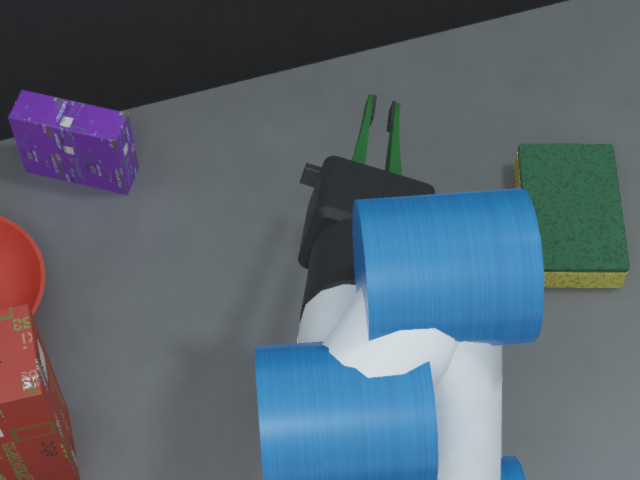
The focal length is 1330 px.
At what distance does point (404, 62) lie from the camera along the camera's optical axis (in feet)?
3.628

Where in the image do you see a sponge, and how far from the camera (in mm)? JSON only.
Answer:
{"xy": [576, 212], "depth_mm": 990}

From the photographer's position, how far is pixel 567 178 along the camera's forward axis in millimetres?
1007

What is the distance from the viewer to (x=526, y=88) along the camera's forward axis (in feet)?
3.580

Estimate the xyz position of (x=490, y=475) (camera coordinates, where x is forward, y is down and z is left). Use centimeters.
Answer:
(69.3, 12.3, -8.9)

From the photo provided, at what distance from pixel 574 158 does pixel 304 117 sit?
0.717 ft

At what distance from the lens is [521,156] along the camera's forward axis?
1018 millimetres

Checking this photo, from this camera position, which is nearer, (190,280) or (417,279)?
(417,279)

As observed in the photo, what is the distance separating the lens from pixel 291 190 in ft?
3.401

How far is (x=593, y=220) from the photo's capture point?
3.237ft

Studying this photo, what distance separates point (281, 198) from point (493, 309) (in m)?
0.421

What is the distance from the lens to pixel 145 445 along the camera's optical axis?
3.025 feet

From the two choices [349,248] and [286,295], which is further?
[286,295]

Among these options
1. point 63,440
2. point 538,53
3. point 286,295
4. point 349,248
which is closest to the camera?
point 349,248

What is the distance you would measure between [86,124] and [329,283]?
13.49 inches

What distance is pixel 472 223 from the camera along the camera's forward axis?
24.98 inches

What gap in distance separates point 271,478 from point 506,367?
0.359 m

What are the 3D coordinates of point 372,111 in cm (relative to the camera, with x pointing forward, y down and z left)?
(88.7, -8.6, -3.5)
